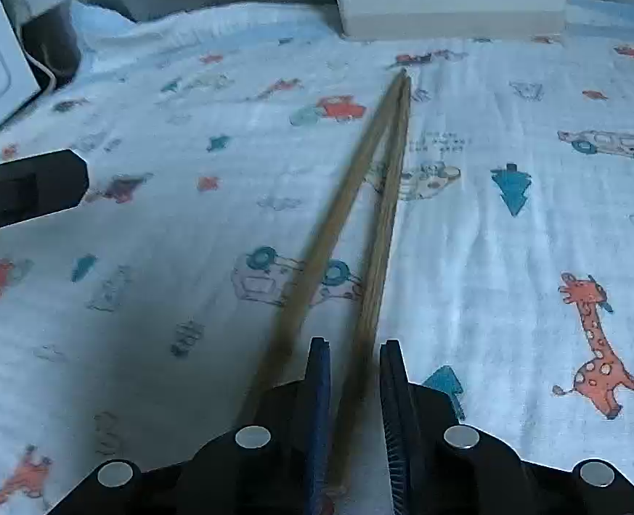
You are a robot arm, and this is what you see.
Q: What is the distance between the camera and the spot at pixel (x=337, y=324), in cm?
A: The spot at pixel (x=337, y=324) appears at a camera distance of 15.1cm.
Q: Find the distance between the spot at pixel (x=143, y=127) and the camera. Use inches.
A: The camera is separated from the spot at pixel (x=143, y=127) by 12.4in.
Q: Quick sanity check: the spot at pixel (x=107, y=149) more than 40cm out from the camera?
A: Nope.
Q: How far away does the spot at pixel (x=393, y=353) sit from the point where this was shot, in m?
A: Along the camera's viewing axis, the spot at pixel (x=393, y=353) is 0.113m out.
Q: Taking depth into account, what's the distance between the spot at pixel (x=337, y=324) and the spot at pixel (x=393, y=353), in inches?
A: The distance from the spot at pixel (x=337, y=324) to the spot at pixel (x=393, y=353) is 1.6in.
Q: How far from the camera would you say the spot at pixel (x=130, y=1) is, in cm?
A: In camera coordinates, the spot at pixel (x=130, y=1) has a depth of 45.8cm.
